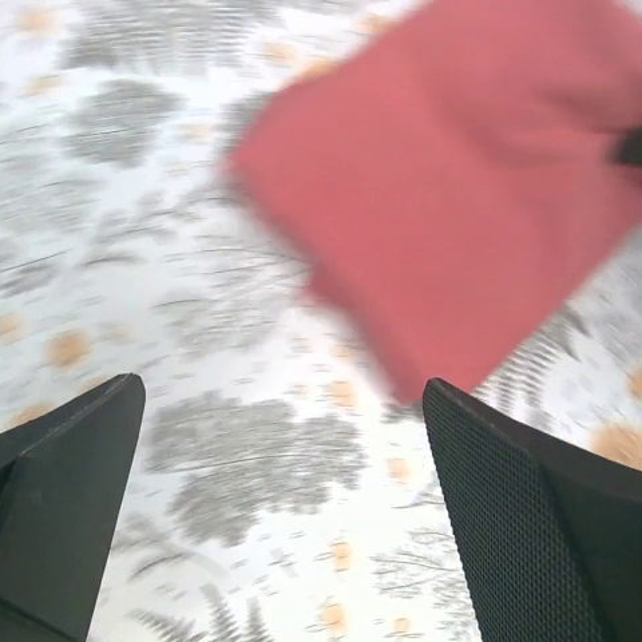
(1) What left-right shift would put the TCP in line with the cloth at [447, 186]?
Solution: Right by 10.5 cm.
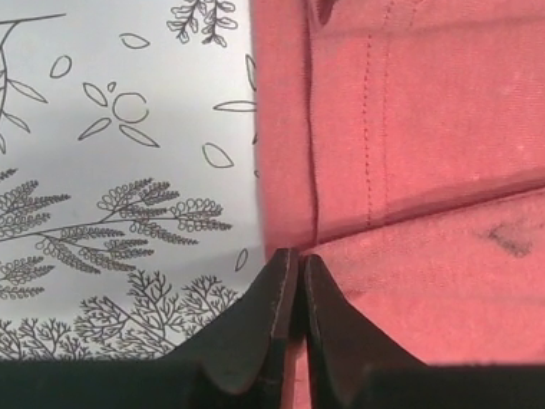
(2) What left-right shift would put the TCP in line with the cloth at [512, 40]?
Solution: Right by 5.6 cm.
